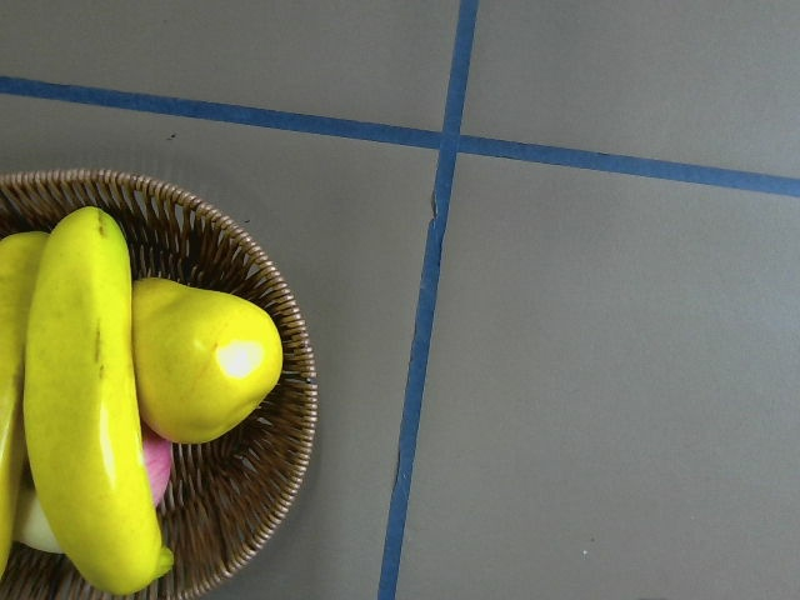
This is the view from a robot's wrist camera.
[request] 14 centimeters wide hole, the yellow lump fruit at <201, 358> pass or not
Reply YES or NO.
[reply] YES.
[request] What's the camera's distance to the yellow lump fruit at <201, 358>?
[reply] ~25.9 centimeters.
